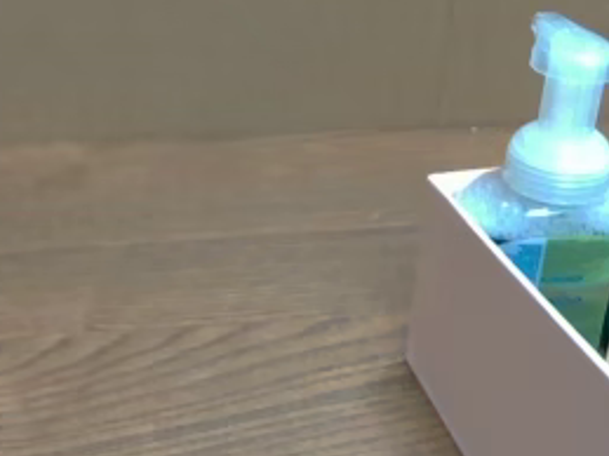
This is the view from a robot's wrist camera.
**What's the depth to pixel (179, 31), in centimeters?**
57 centimetres

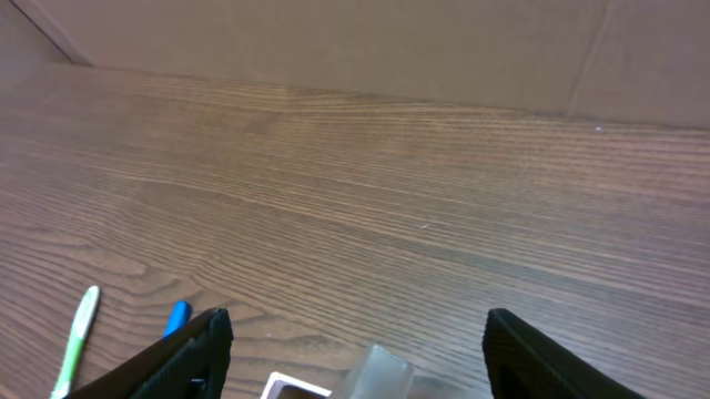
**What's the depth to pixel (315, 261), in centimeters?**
30 centimetres

